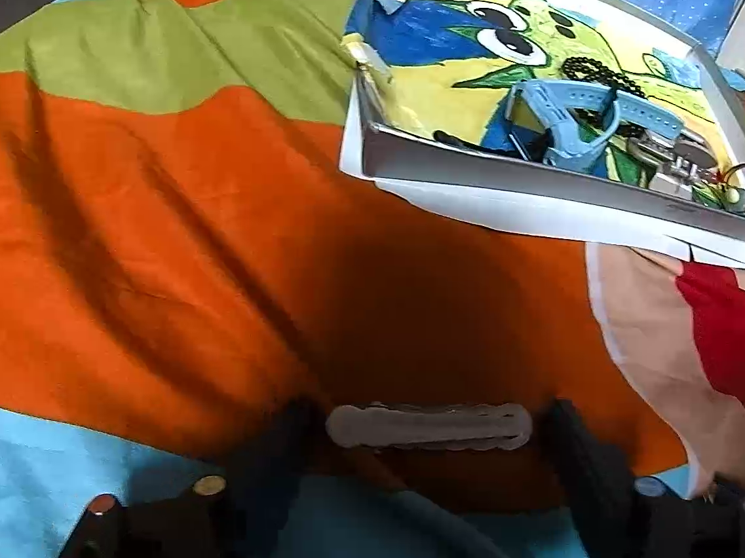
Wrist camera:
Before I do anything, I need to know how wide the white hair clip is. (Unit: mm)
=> 12
